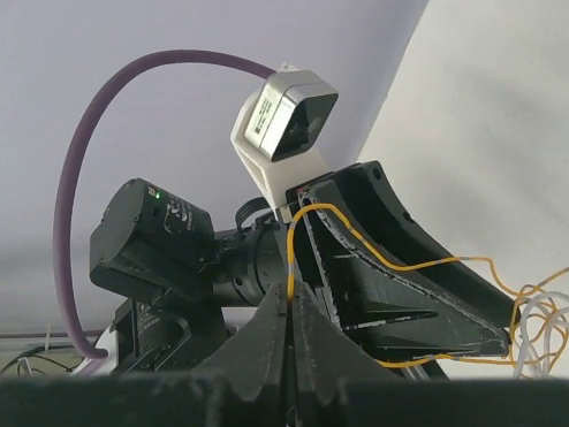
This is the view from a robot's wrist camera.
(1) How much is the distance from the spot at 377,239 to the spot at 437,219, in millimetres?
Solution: I get 249 millimetres.
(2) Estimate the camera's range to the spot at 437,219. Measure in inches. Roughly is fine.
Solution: Approximately 19 inches.
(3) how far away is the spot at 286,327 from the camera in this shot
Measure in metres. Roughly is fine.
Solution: Estimated at 0.10 metres.
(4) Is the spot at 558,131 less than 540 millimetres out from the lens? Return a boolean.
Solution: True
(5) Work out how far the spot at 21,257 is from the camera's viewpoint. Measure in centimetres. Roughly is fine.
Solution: It's 63 centimetres away.
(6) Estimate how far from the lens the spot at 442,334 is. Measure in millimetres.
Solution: Estimated at 216 millimetres.
